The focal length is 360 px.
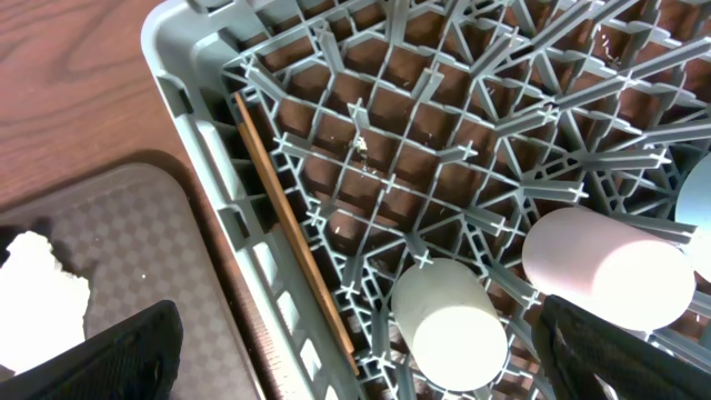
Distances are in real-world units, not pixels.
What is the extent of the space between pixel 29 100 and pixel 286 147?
0.262 meters

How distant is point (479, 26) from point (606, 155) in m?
0.144

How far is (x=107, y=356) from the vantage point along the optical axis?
68 millimetres

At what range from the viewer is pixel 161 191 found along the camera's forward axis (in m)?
0.335

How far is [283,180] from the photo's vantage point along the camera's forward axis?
1.052ft

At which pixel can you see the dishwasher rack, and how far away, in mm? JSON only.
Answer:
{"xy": [200, 133], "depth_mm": 244}

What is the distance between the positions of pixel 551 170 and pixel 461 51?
12.5 centimetres

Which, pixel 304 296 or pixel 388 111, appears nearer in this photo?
pixel 304 296

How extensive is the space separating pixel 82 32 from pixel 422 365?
41.3 centimetres

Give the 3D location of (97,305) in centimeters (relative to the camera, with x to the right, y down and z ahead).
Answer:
(-24.8, 10.4, 34.7)

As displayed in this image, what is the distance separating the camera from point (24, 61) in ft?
1.125

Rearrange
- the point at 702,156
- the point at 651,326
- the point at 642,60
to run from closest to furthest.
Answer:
the point at 651,326, the point at 702,156, the point at 642,60

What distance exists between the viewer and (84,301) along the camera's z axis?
1.121 ft

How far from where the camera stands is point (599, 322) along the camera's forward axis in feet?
0.249

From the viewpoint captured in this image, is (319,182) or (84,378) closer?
(84,378)

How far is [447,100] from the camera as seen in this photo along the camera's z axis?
31.1 centimetres

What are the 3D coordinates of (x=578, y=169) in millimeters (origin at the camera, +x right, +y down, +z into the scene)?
(188, -24, 298)

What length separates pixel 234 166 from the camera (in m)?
0.278
